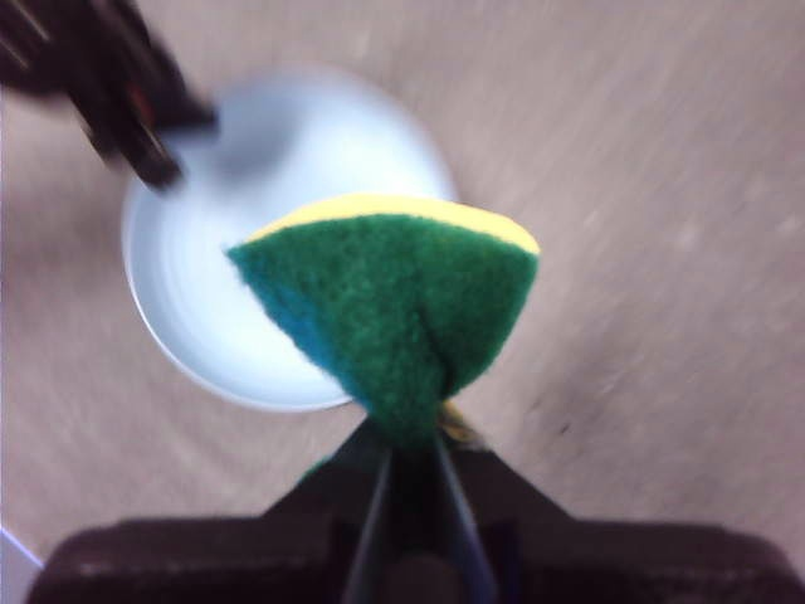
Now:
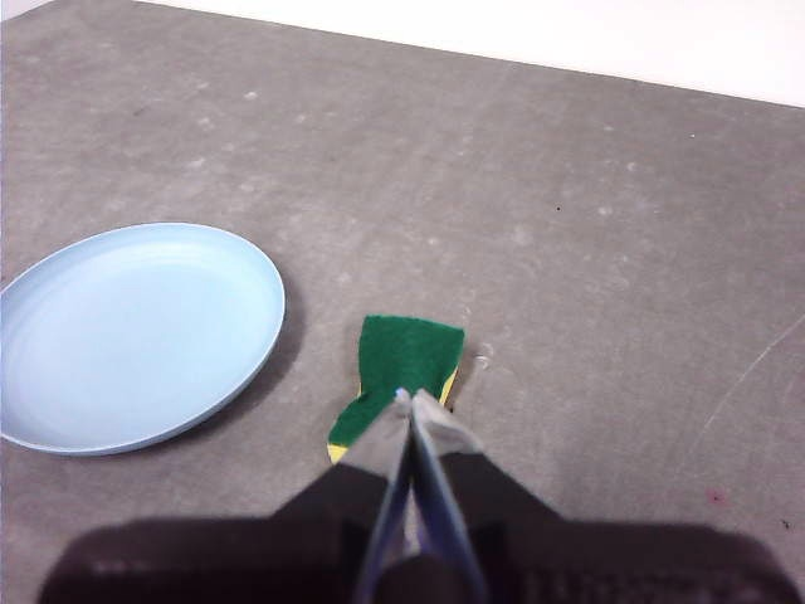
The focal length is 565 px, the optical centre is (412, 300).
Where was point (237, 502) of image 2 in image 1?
hidden
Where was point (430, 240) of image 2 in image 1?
[589, 217]
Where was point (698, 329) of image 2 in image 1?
out of view
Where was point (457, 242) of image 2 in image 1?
[617, 226]
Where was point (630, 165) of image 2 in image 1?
out of view
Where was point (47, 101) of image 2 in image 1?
out of view
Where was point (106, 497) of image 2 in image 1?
[255, 426]
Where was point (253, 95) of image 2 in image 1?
out of view
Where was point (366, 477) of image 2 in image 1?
on the gripper
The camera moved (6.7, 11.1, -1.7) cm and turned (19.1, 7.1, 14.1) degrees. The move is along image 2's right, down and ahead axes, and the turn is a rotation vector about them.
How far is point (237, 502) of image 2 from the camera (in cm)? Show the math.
Match in image 1: hidden, so can't triangulate
Depth by eye ≈ 32.1 cm
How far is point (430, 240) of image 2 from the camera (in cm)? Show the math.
Match in image 1: (589, 217)
Lens distortion: small
Corrected for the turn = (589, 217) rotated by (-19.1, -7.1, -14.1) degrees = (513, 374)
Parallax in y = 374 - 240 = 134 px
Pixels from centre = 374 - 300 = 74 px
Depth = (focal length * move down - pixels from centre * move ahead) / parallax = (565 * 11.1 - 74 * (-1.7)) / 134 = (6271.5 - (-125.8)) / 134 = 6397.3 / 134 = 47.7 cm
